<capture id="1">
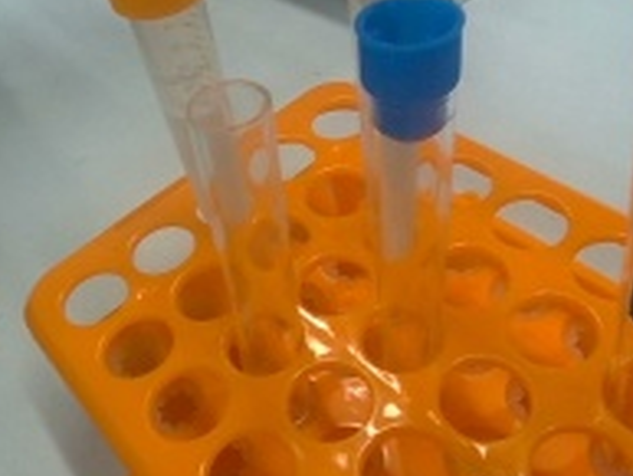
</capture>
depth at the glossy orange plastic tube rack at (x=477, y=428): 155 mm
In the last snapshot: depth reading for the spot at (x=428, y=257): 143 mm
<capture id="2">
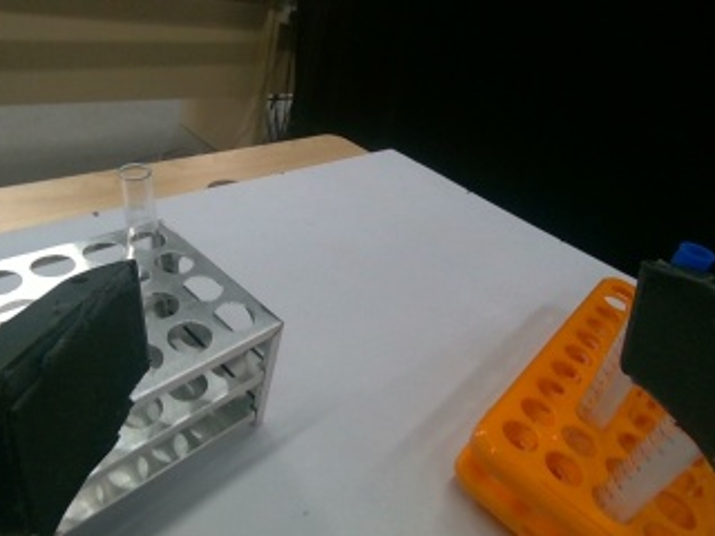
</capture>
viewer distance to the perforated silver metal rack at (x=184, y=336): 200 mm
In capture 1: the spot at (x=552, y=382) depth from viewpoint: 151 mm
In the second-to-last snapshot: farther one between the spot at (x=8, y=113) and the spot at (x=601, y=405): the spot at (x=8, y=113)
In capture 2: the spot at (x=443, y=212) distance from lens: 532 mm
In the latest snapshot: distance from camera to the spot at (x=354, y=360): 318 mm
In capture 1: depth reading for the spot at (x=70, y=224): 278 mm
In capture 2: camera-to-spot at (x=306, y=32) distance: 1408 mm
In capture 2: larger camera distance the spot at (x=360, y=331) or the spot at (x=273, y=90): the spot at (x=273, y=90)
